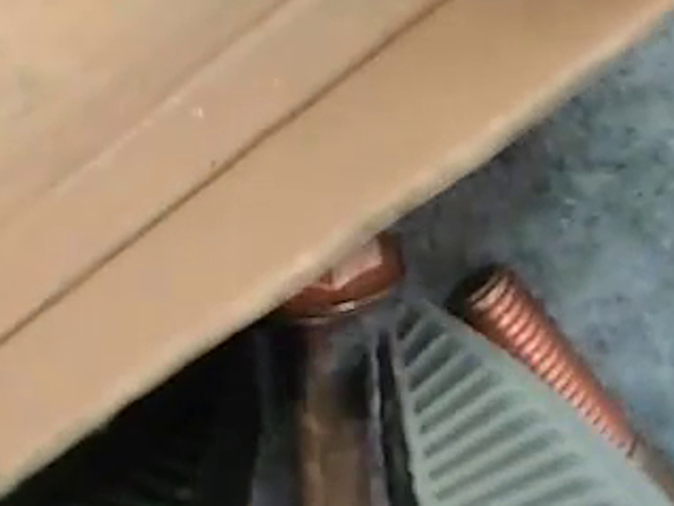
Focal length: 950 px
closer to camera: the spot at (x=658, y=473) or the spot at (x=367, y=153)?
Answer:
The closer one is the spot at (x=367, y=153).
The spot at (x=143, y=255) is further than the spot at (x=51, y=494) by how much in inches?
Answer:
Roughly 0.8 inches.
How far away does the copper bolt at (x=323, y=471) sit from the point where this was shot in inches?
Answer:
Roughly 4.7 inches.
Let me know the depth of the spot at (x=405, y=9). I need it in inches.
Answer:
Close to 4.4 inches.
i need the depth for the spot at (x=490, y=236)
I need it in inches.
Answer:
It's 4.8 inches away.
